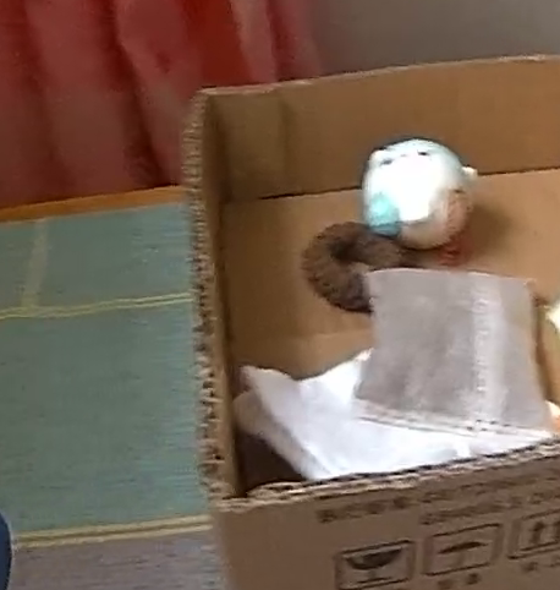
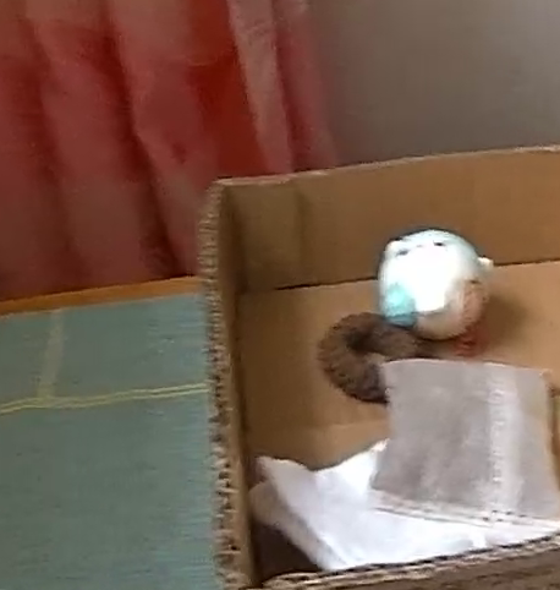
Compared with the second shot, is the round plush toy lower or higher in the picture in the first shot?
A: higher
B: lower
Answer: A: higher
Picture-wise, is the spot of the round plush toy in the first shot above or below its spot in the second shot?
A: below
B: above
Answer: B: above
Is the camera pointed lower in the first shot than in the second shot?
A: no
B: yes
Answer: B: yes
